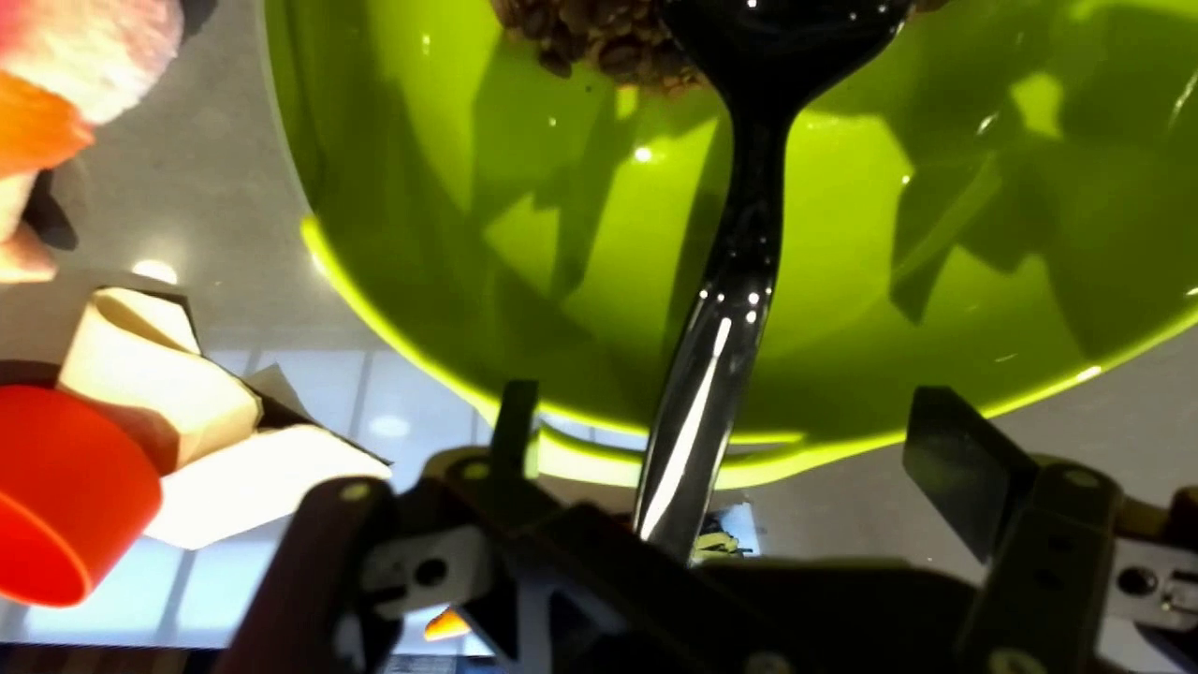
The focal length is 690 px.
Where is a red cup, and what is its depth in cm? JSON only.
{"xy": [65, 486], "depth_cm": 25.8}
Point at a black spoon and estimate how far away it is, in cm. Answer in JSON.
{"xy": [755, 187], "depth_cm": 14.4}
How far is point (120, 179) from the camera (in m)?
0.213
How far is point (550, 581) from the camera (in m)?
0.089
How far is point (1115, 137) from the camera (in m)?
0.163
